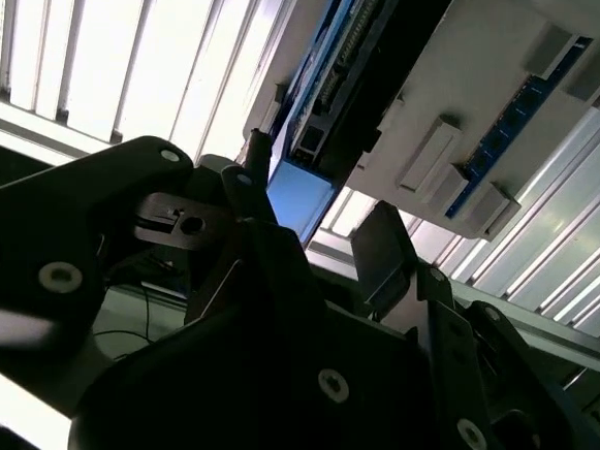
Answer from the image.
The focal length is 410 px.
Tell me how far into the scene point (343,115) sits, measured from the camera. Report lengths in inches.

5.1 in.

what is distance between point (508,159) and point (343,115)
Report lengths in inches.

8.4 in.

Who is nearer to the camera, point (597,216) or point (542,351)?

Point (597,216).

